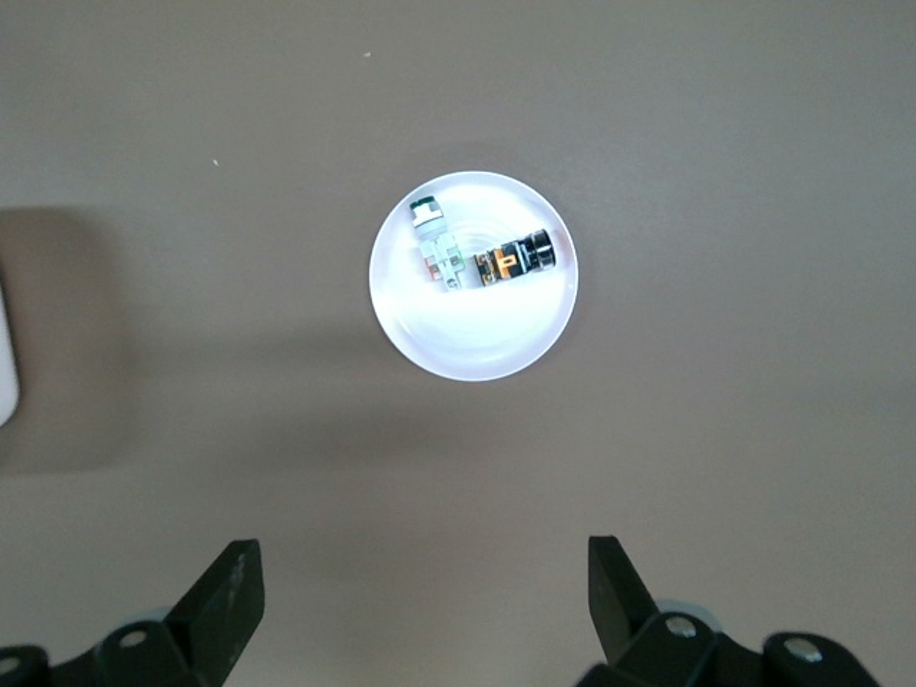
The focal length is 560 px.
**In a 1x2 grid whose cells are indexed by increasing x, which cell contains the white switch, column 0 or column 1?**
Column 0.

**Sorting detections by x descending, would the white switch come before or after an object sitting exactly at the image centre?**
After.

